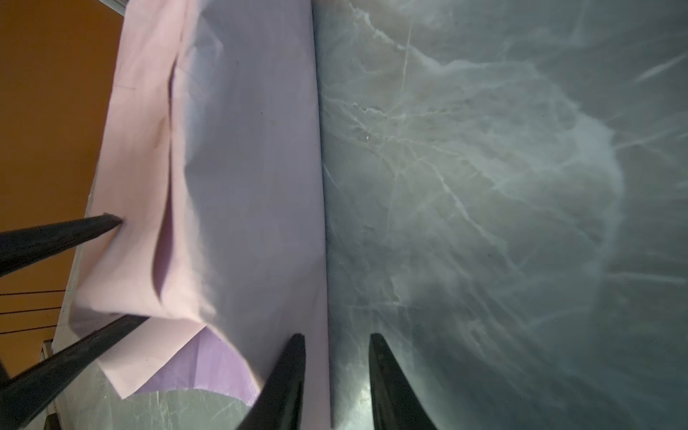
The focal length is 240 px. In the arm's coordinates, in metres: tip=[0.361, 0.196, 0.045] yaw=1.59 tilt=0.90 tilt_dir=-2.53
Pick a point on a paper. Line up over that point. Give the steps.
Paper: at (209, 176)
Where the gripper would land: (368, 330)
Gap right in the picture ~ -0.022 m
Gap up in the picture ~ 0.056 m
Picture right, in the arm's axes = (cos(yaw), sin(yaw)) = (cos(1.59), sin(1.59)) = (-0.019, 1.000)
Picture up, in the arm's axes = (-sin(yaw), cos(yaw)) = (-1.000, -0.019)
Move = gap right * picture right + gap up * picture up = -0.022 * (-0.019, 1.000) + 0.056 * (-1.000, -0.019) = (-0.056, -0.023) m
Target = tip + move = (0.361, 0.196) + (-0.056, -0.023) = (0.305, 0.173) m
Distance to move = sqrt((-0.056)**2 + (-0.023)**2) = 0.061 m
Lined up to begin with (within 0.02 m)? 0.061 >= 0.02, so no
